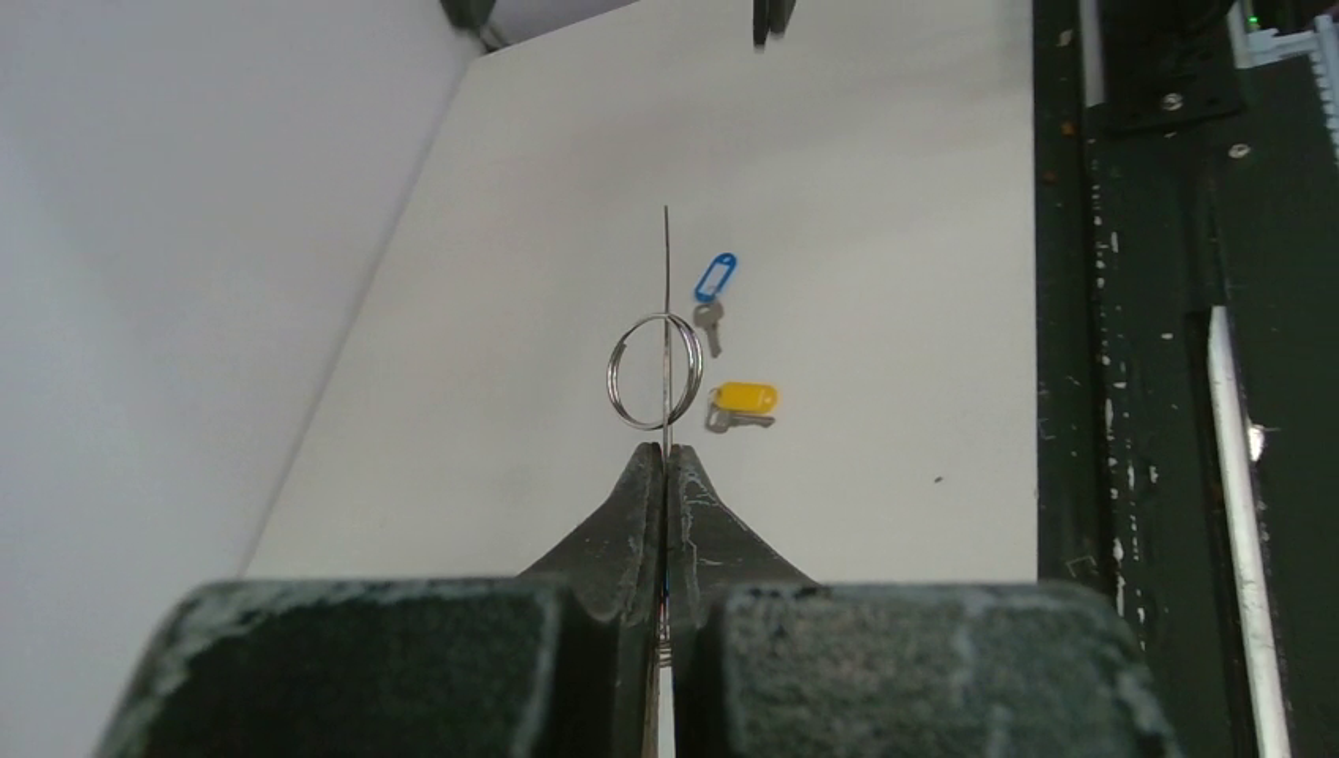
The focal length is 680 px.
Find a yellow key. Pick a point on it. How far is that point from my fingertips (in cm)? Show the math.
Where the fingertips would meet: at (666, 462), depth: about 14.9 cm
Yellow key: at (741, 398), depth: about 49.2 cm
Ahead = object depth - fingertip depth = 49.2 - 14.9 = 34.3 cm
Right of the fingertips: about 5.1 cm
Down from the fingertips: about -0.5 cm
Total distance = sqrt(ahead^2 + right^2 + down^2) = sqrt(34.3^2 + 5.1^2 + (-0.5)^2) = 34.7 cm
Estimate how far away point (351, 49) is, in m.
0.802
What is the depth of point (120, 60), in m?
0.602
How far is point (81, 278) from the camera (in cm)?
57.4
